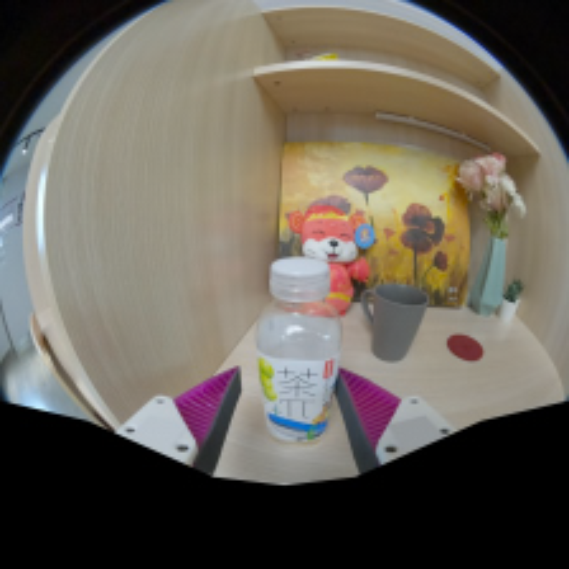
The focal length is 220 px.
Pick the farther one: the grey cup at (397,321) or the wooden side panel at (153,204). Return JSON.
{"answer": "grey cup"}
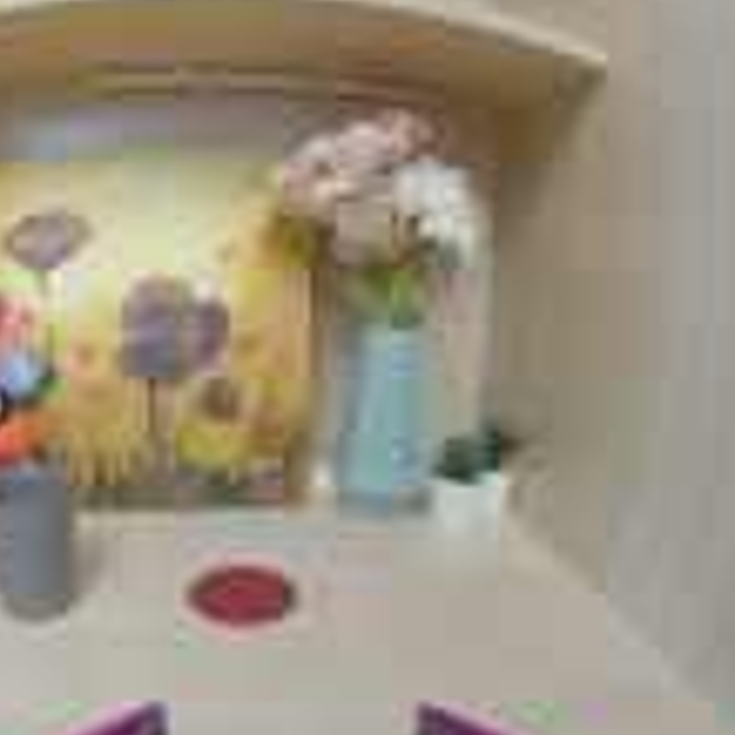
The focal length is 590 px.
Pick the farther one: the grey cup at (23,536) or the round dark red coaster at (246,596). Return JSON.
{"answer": "round dark red coaster"}
